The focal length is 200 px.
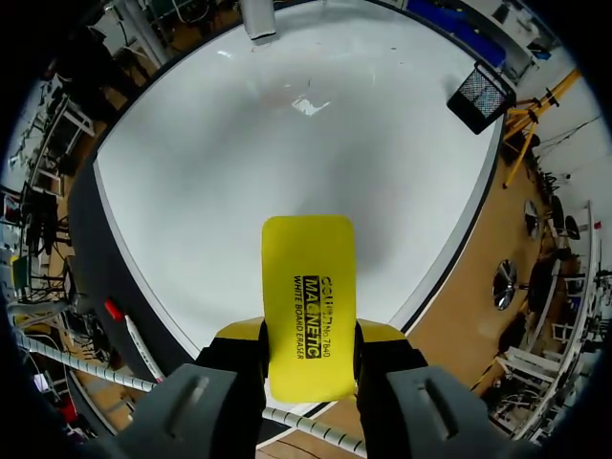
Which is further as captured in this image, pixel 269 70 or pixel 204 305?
pixel 269 70

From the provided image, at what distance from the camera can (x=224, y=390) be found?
45 mm

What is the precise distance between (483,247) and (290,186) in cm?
26.6

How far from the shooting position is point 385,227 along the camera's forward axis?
0.191 meters

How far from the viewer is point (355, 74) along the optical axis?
220mm

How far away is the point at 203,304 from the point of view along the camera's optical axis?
0.595ft

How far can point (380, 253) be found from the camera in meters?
0.188

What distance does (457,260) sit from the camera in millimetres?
199

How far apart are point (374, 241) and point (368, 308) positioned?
0.066m

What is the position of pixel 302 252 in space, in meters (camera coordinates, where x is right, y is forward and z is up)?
(-0.004, 0.096, -0.009)

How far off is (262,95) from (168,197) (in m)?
0.176

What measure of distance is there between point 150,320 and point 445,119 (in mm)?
491

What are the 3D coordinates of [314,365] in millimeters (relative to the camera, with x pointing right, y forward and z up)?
(2, 86, -66)

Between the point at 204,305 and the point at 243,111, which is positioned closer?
the point at 204,305

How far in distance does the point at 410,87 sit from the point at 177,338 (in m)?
0.465

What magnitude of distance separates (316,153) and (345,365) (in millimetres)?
191

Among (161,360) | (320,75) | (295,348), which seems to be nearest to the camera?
(295,348)

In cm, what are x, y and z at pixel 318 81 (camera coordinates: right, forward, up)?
(1.1, 21.7, 20.7)

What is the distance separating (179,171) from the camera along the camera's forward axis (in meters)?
0.200

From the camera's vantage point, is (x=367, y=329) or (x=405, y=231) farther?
(x=405, y=231)

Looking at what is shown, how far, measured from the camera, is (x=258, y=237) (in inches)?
7.49

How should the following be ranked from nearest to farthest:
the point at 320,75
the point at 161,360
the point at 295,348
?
the point at 295,348 < the point at 161,360 < the point at 320,75

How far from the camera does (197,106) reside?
214mm
